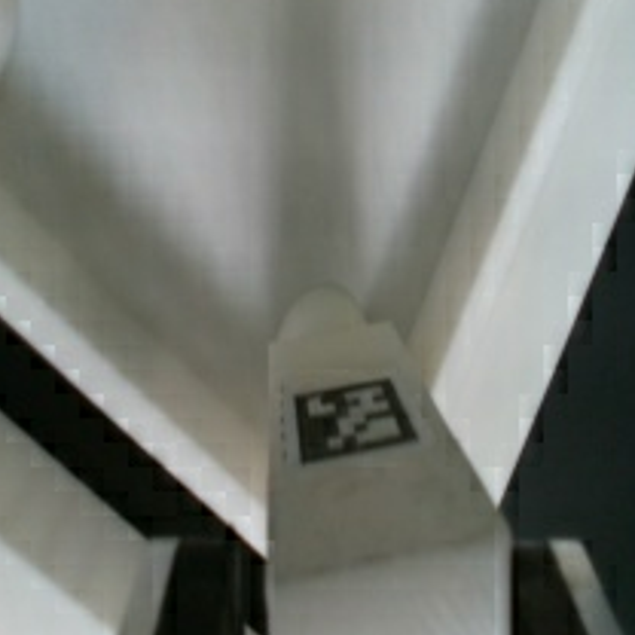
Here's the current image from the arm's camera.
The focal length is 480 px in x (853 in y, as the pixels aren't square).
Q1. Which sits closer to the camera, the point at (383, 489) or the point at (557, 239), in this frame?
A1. the point at (383, 489)

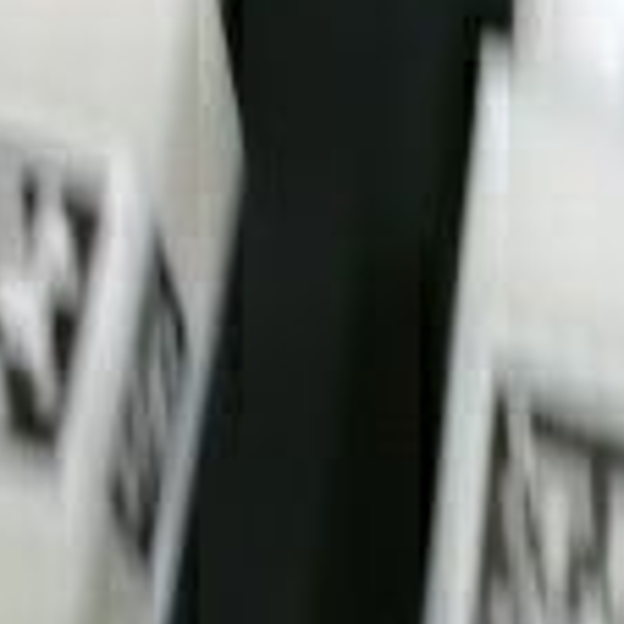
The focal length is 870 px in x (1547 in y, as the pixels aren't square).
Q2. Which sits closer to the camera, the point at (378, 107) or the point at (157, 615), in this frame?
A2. the point at (157, 615)

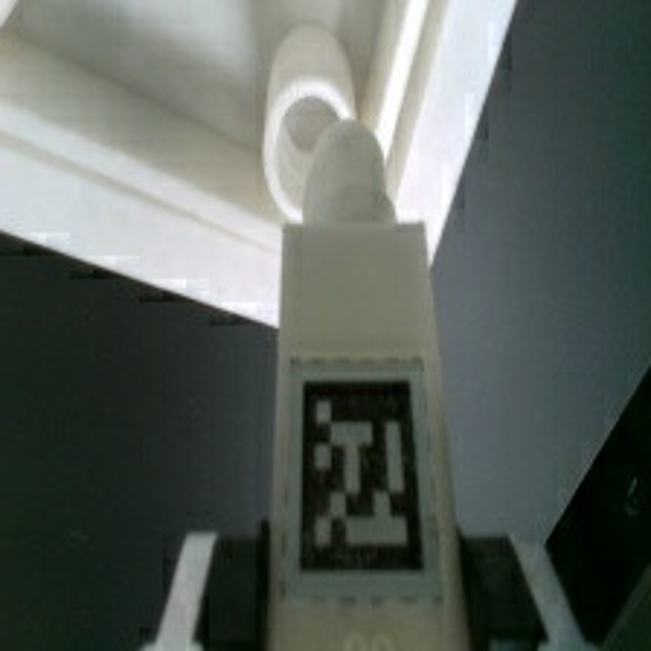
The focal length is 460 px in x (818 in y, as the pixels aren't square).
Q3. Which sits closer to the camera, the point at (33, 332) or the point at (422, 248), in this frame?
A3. the point at (422, 248)

